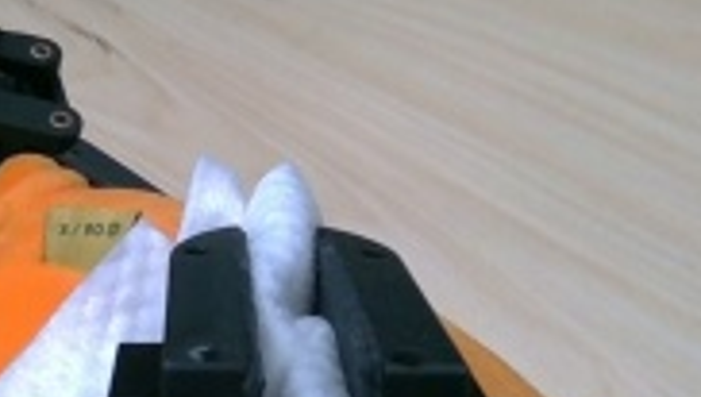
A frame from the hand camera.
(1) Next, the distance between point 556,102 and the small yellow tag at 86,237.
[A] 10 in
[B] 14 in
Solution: [A]
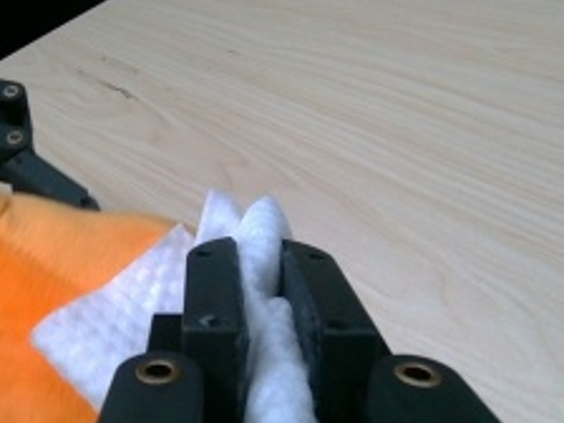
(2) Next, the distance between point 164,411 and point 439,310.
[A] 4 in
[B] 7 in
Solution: [B]
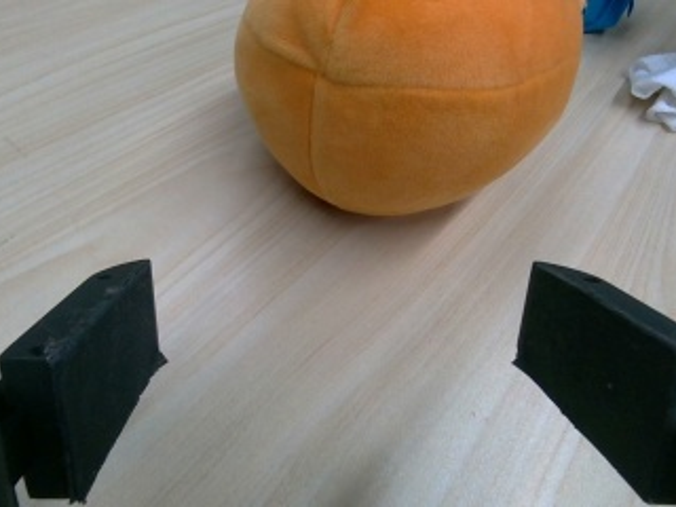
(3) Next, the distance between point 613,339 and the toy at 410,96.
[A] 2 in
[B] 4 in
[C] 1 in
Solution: [B]
